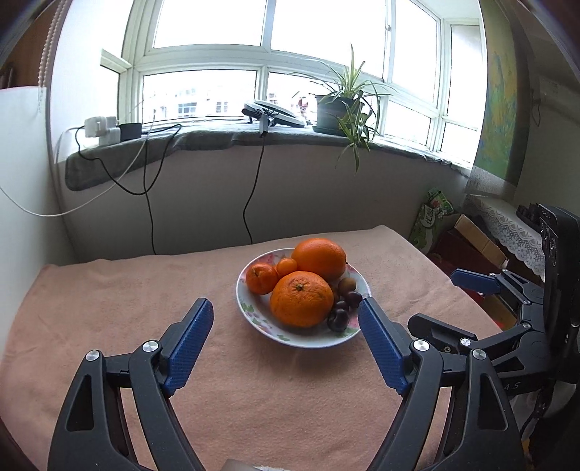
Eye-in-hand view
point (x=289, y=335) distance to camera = 23cm
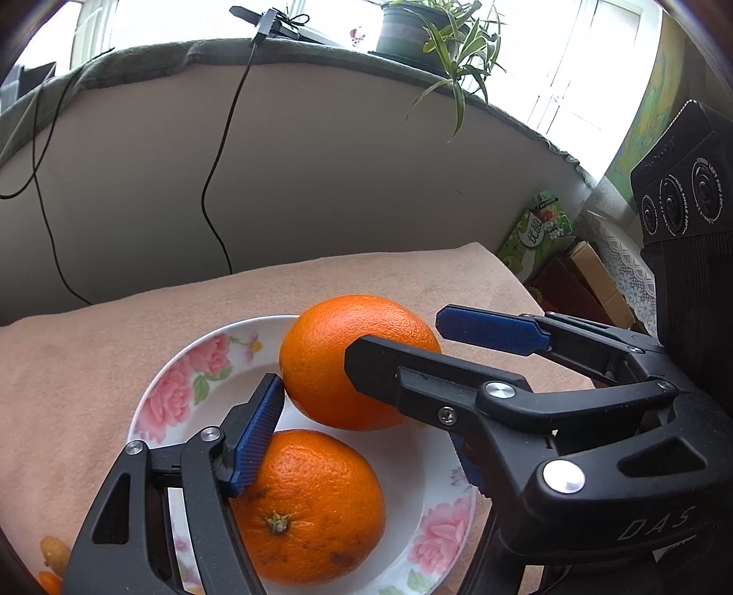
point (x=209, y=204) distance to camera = 28cm
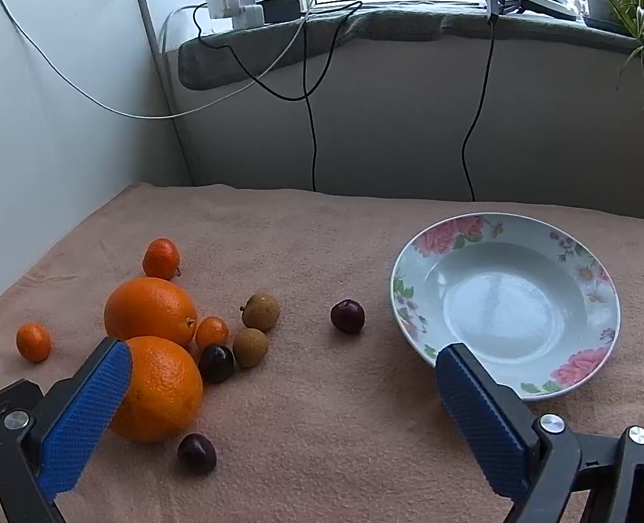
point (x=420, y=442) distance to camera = 19cm
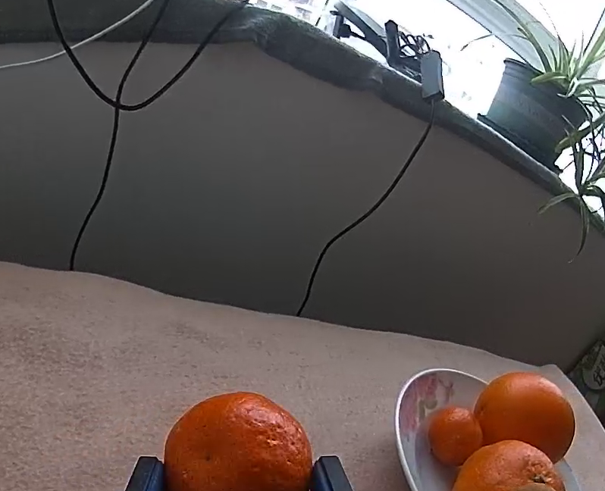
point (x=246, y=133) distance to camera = 40cm
